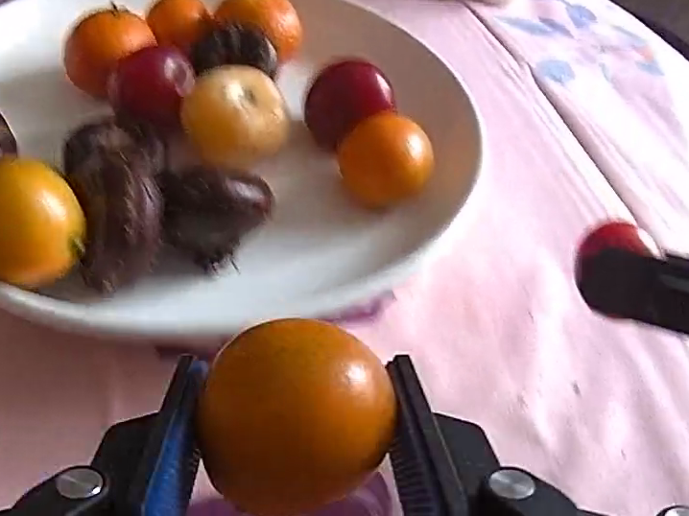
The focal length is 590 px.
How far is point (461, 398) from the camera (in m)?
0.192
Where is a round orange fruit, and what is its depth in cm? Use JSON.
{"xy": [296, 416], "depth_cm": 9.4}
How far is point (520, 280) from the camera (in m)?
0.233
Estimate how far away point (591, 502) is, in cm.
16.6
